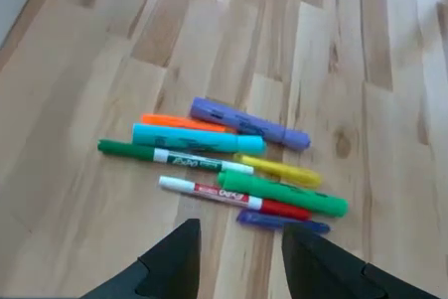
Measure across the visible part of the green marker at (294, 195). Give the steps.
Physical size ≈ 12.3 cm
Opposite edges: (219, 177), (347, 208)
Size in pixels = sqrt((347 - 219)^2 + (208 - 177)^2) = 132 px
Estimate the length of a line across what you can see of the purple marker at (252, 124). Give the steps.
Physical size ≈ 11.8 cm
Opposite edges: (191, 105), (309, 143)
Size in pixels = sqrt((309 - 191)^2 + (143 - 105)^2) = 124 px
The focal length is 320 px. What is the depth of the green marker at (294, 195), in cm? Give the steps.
Distance from the camera = focal length * physical size / size in pixels = 320 * 12.3 / 132 = 29.8 cm
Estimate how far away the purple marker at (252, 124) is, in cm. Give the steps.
Distance from the camera = focal length * physical size / size in pixels = 320 * 11.8 / 124 = 30.5 cm
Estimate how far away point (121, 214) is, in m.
0.258
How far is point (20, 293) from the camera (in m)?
0.221
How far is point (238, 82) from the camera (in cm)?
33.7
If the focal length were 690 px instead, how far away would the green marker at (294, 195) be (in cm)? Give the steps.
Distance from the camera = focal length * physical size / size in pixels = 690 * 12.3 / 132 = 64.3 cm
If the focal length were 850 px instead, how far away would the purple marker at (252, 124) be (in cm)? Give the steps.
Distance from the camera = focal length * physical size / size in pixels = 850 * 11.8 / 124 = 80.9 cm
